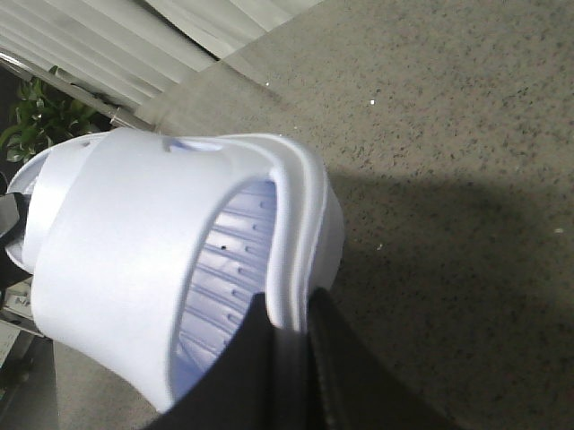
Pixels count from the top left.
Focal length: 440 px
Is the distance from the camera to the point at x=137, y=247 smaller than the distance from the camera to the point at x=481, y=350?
yes
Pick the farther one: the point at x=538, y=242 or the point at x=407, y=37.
point at x=407, y=37
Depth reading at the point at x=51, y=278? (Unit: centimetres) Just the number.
14.6
